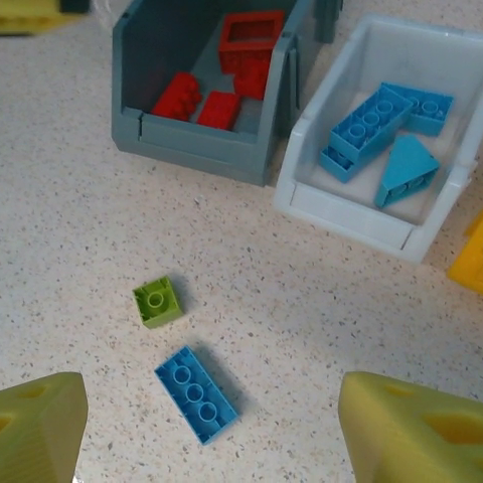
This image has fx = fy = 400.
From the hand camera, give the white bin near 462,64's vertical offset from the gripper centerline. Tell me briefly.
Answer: Offset is 0.06 m up.
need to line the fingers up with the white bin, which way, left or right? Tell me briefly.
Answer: Right!
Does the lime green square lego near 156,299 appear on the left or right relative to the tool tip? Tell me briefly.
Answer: Hmm, left.
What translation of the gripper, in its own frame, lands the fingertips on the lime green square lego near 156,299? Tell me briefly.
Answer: Shift 0.04 m left, 0.11 m down and 0.21 m forward.
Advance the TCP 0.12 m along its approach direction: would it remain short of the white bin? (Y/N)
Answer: Y
